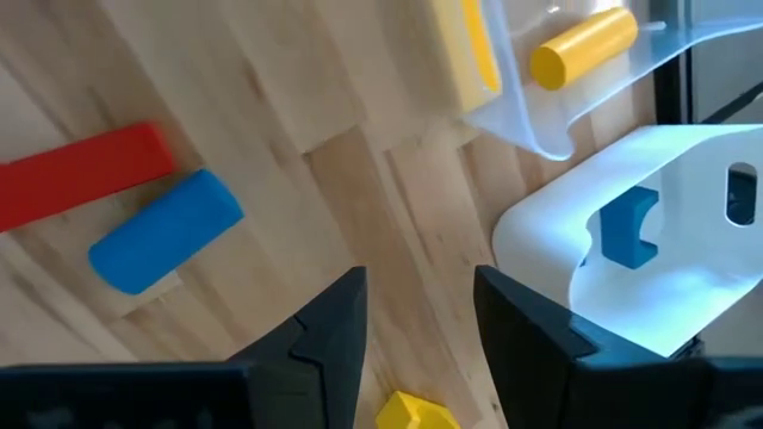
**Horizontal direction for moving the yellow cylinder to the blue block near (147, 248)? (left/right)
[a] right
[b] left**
[b]

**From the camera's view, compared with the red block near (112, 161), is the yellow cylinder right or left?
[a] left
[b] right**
[b]

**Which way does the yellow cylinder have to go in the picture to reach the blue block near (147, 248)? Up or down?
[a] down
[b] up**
[a]

